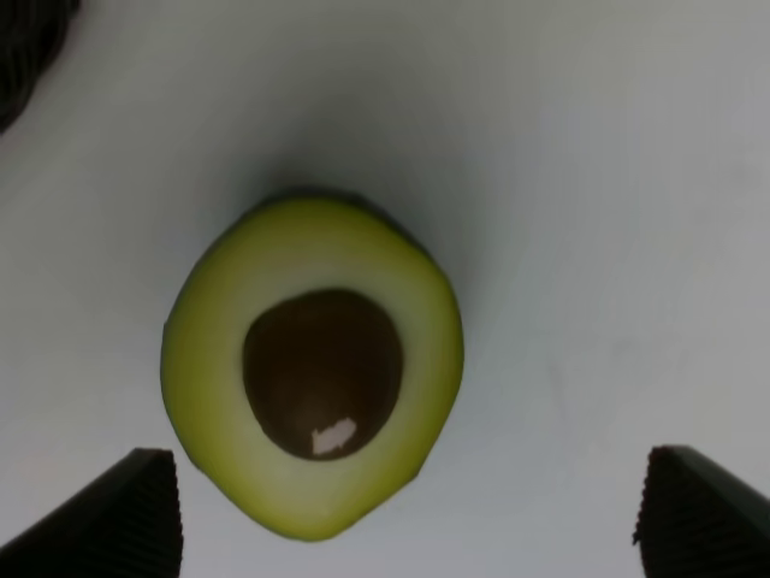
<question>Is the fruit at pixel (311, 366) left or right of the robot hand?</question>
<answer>Left, that's it.</answer>
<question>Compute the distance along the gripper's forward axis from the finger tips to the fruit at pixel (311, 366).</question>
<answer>Approximately 20 mm.</answer>
